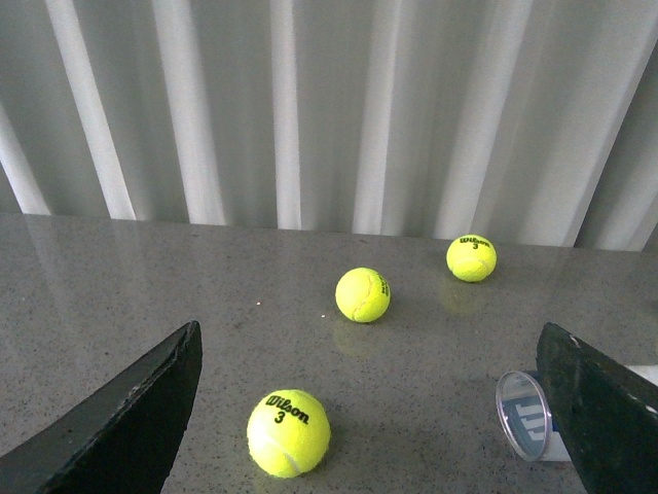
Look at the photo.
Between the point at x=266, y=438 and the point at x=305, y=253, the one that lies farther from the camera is the point at x=305, y=253.
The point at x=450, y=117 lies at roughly 0.617 metres from the camera.
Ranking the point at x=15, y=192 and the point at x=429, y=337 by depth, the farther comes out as the point at x=15, y=192.
